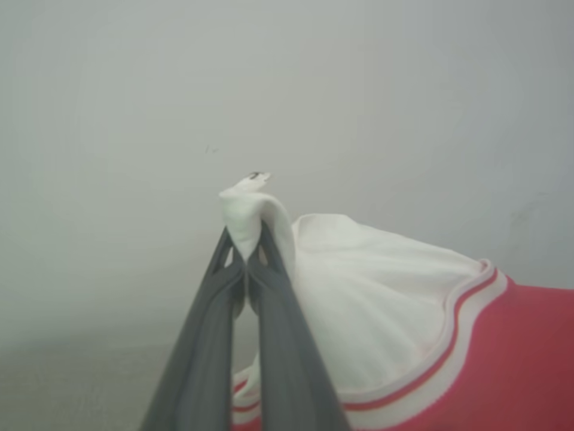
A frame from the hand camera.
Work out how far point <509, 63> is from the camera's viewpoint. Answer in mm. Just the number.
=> 521
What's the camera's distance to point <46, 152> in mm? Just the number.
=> 413
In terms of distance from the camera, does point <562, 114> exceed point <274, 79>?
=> Yes.
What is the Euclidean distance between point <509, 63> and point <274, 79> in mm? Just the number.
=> 416
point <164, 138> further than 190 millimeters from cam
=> Yes.
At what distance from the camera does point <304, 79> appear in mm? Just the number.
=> 453
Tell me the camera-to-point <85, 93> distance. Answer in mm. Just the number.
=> 392
